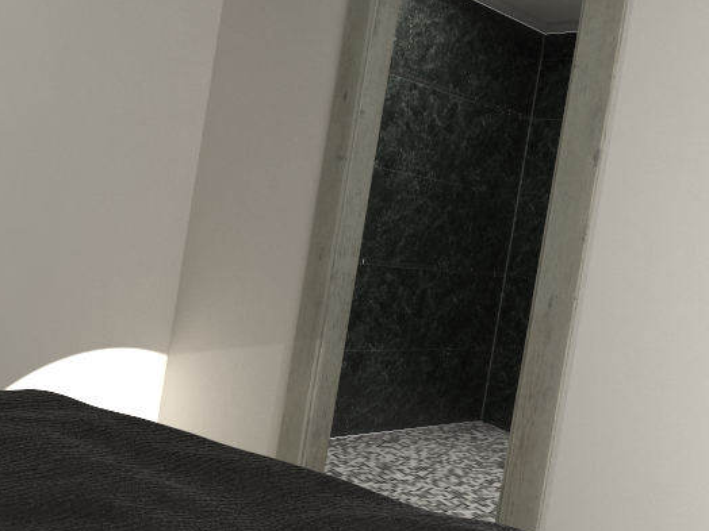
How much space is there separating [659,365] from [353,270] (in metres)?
1.70

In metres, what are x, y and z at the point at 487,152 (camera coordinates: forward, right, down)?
(7.97, 0.89, -0.77)

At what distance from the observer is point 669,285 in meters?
4.00

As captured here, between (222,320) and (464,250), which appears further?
(464,250)

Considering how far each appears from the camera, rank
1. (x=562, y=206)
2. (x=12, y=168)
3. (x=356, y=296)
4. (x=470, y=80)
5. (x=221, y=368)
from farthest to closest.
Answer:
(x=470, y=80)
(x=356, y=296)
(x=221, y=368)
(x=12, y=168)
(x=562, y=206)

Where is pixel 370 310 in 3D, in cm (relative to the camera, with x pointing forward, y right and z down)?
(724, 10, 27)

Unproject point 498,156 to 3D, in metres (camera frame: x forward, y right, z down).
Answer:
(8.08, 0.98, -0.75)

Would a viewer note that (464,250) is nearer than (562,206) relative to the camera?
No

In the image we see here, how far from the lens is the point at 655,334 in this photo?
4021 millimetres

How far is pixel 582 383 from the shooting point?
13.7 feet

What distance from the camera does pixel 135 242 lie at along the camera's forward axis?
228 inches

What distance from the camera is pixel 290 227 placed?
17.9ft

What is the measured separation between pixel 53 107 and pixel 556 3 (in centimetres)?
330

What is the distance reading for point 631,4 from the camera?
4150 millimetres

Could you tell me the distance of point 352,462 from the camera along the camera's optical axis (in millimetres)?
6553

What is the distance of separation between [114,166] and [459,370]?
3279 millimetres

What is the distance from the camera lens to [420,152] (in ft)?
24.2

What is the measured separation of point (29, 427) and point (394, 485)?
11.5 feet

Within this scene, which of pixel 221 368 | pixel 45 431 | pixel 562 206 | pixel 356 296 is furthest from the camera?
pixel 356 296

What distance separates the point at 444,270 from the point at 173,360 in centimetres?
233

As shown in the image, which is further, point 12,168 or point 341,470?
point 341,470

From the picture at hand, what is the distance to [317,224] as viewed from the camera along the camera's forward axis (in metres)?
5.29

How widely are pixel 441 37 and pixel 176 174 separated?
2223 millimetres
